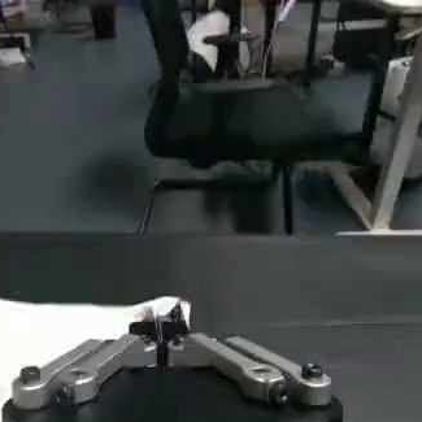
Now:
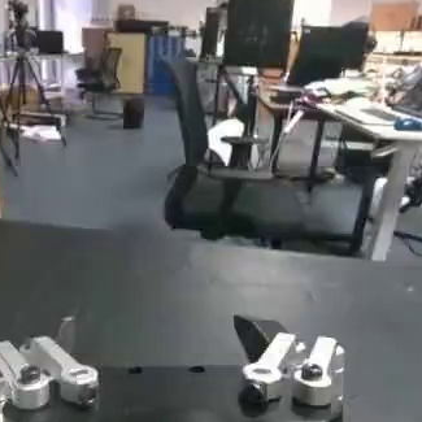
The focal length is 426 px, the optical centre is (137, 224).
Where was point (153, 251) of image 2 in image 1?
[109, 271]
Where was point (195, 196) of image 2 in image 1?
[179, 118]
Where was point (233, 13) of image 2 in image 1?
out of view
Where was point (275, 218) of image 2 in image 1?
[277, 132]
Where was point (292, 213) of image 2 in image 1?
[296, 122]
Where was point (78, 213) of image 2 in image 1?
[54, 148]
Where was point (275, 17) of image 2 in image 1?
out of view
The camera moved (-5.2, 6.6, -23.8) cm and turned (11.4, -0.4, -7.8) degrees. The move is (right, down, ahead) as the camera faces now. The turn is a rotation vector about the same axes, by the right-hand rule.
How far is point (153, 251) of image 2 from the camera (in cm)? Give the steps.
Same point in image 1: (109, 271)
Lens distortion: small
Without the rotation = (109, 271) rotated by (-11.4, 0.4, 7.8) degrees = (99, 355)
Parallax in y = 355 - 251 = 104 px
Pixels from centre = 355 - 224 = 131 px
Depth = (focal length * move down - pixels from centre * move ahead) / parallax = (426 * 6.6 - 131 * (-23.8)) / 104 = (2811.6 - (-3117.8)) / 104 = 5929.4 / 104 = 57.0 cm
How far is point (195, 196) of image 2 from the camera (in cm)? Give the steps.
Same point in image 1: (179, 118)
Lens distortion: small
Without the rotation = (179, 118) rotated by (-11.4, 0.4, 7.8) degrees = (189, 211)
Parallax in y = 211 - 196 = 15 px
Pixels from centre = 211 - 224 = -13 px
Depth = (focal length * move down - pixels from centre * move ahead) / parallax = (426 * 6.6 - (-13) * (-23.8)) / 15 = (2811.6 - 309.4) / 15 = 2502.2 / 15 = 166.8 cm
